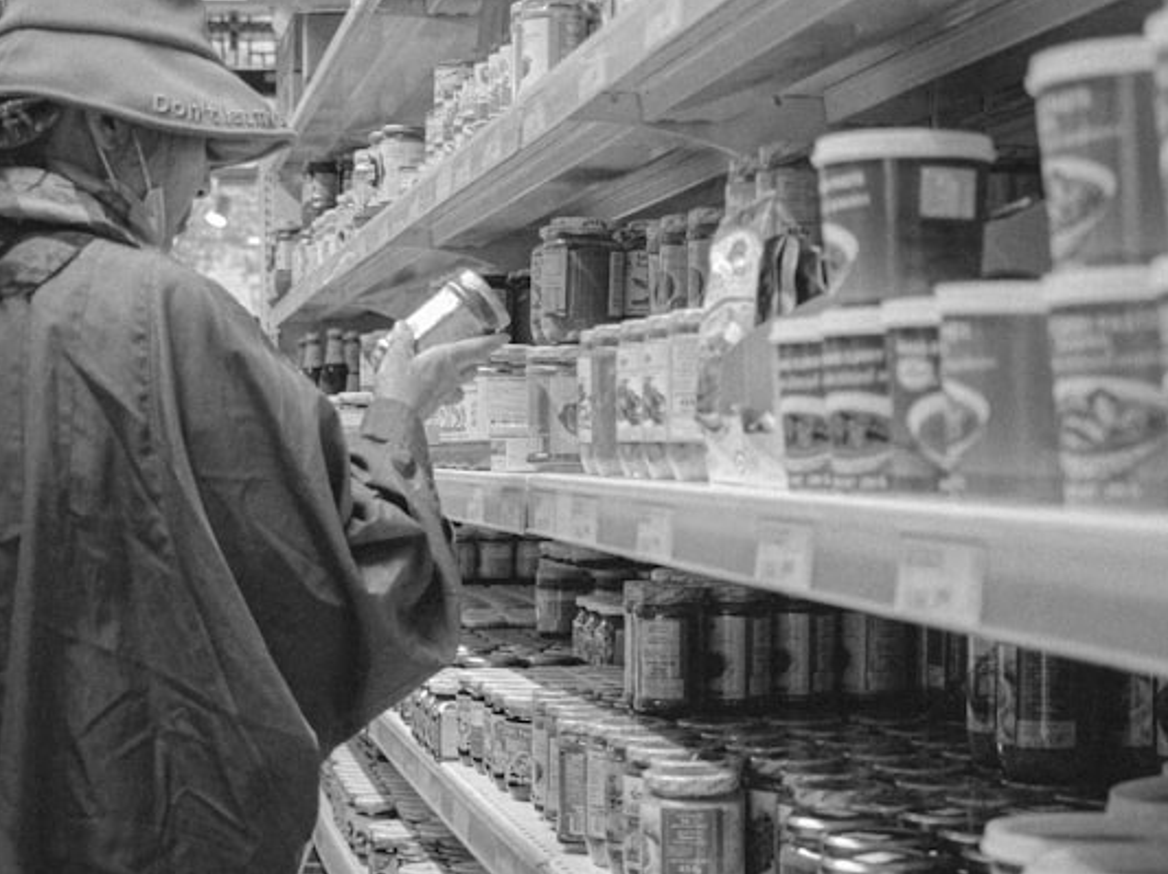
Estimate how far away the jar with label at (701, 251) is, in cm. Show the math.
Edge pixels: (708, 207), (689, 306)
True size ≈ 11.8 cm
Apparent size = sqrt((708 - 689)^2 + (306 - 207)^2) = 101 px
Focal length ≈ 1960 px
Distance from the camera = focal length * true size / apparent size = 1960 * 11.8 / 101 = 229.0 cm
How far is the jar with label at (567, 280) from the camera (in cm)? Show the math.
Edge pixels: (573, 216), (570, 342)
True size ≈ 17.7 cm
Apparent size = sqrt((573 - 570)^2 + (342 - 216)^2) = 126 px
Distance from the camera = focal length * true size / apparent size = 1960 * 17.7 / 126 = 275.3 cm
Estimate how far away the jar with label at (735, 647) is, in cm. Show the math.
Edge pixels: (739, 587), (739, 709)
True size ≈ 15.6 cm
Apparent size = 709 - 587 = 122 px
Distance from the camera = focal length * true size / apparent size = 1960 * 15.6 / 122 = 250.6 cm
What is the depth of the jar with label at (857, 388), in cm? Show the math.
Edge pixels: (851, 307), (864, 492)
True size ≈ 13.5 cm
Apparent size = sqrt((864 - 851)^2 + (492 - 307)^2) = 185 px
Distance from the camera = focal length * true size / apparent size = 1960 * 13.5 / 185 = 143.0 cm
